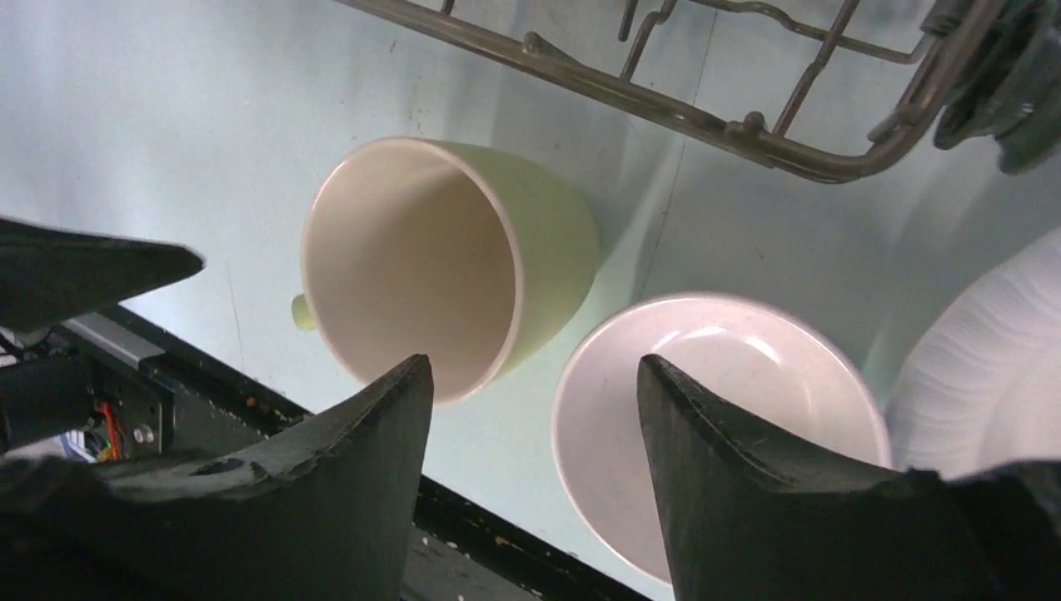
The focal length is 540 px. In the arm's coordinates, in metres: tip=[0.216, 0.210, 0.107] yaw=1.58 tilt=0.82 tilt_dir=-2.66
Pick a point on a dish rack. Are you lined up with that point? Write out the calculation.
Dish rack: pixel (985, 55)
Going straight down, the gripper lands at: (595, 329)
Offset right in the image ≈ 0.094 m
Offset up in the image ≈ 0.071 m
Image right, in the arm's axes = (cos(yaw), sin(yaw)) = (cos(1.58), sin(1.58)) = (-0.009, 1.000)
Image up, in the arm's axes = (-sin(yaw), cos(yaw)) = (-1.000, -0.009)
Move = offset right × image right + offset up × image up = 0.094 × (-0.009, 1.000) + 0.071 × (-1.000, -0.009) = (-0.072, 0.093) m
Target = tip + move = (0.216, 0.210) + (-0.072, 0.093) = (0.144, 0.303) m
Distance to move = √((-0.072)² + 0.093²) = 0.118 m
Lined up (within 0.02 m)? 0.118 ≥ 0.02, so no
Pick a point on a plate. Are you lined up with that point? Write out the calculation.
Plate: pixel (767, 363)
Going straight down, the gripper lands at: (595, 329)
Offset right in the image ≈ 0.055 m
Offset up in the image ≈ -0.018 m
Image right, in the arm's axes = (cos(yaw), sin(yaw)) = (cos(1.58), sin(1.58)) = (-0.009, 1.000)
Image up, in the arm's axes = (-sin(yaw), cos(yaw)) = (-1.000, -0.009)
Move = offset right × image right + offset up × image up = 0.055 × (-0.009, 1.000) + (-0.018) × (-1.000, -0.009) = (0.018, 0.055) m
Target = tip + move = (0.216, 0.210) + (0.018, 0.055) = (0.234, 0.265) m
Distance to move = √(0.018² + 0.055²) = 0.058 m
Lined up (within 0.02 m)? 0.058 ≥ 0.02, so no
